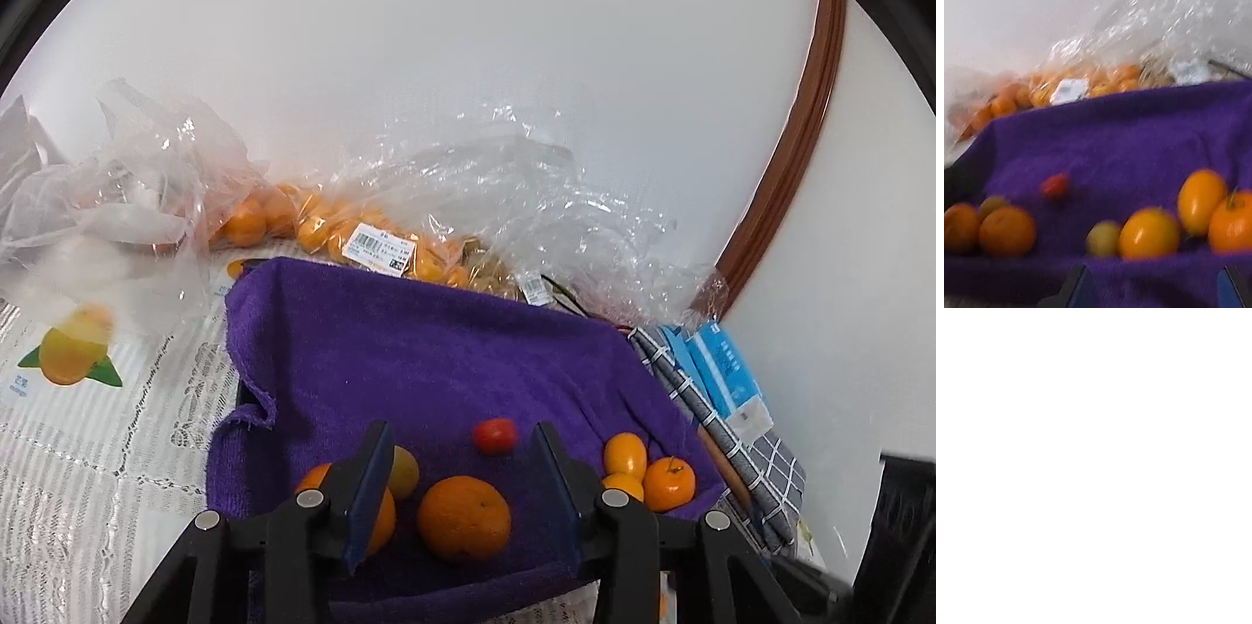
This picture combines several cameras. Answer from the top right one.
The distance between the lens and point x=1186, y=208 is 17.2 cm.
Point x=1077, y=166 appears at a camera distance of 27.8 cm.
The distance from the camera to point x=1154, y=234 is 15.9 cm.
Looking at point x=1119, y=212 and point x=1060, y=13, what sits nearer the lens is point x=1119, y=212.
From the camera's viewpoint, the farther of point x=1219, y=98 and point x=1204, y=57 is point x=1204, y=57.
The direct distance between point x=1154, y=234 and point x=1204, y=57 works out to 25.1 cm.
